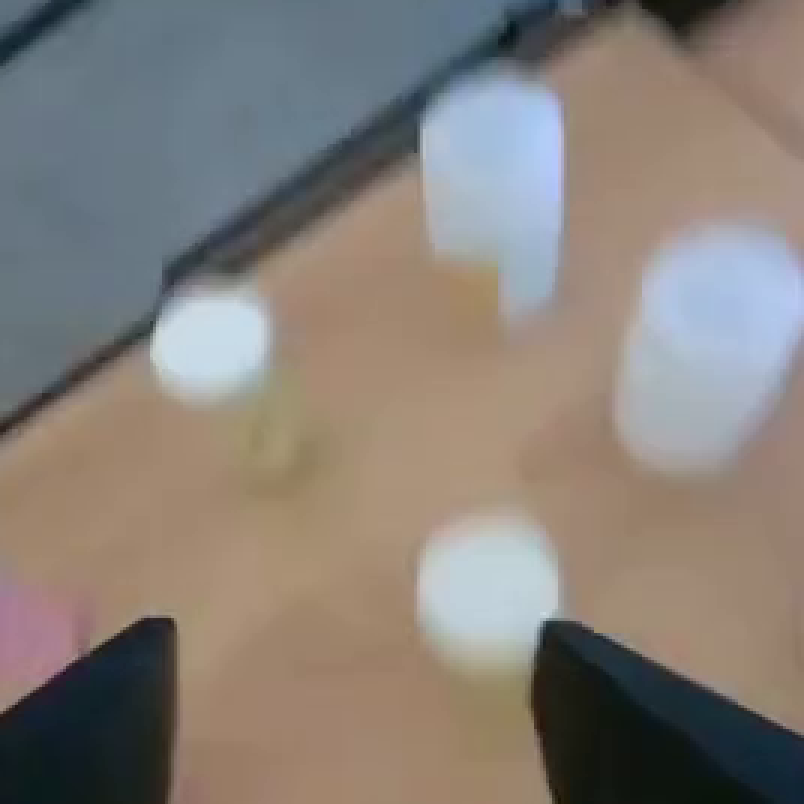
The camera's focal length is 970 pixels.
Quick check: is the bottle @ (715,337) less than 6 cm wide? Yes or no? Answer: yes
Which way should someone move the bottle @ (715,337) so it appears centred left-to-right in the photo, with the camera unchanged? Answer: left
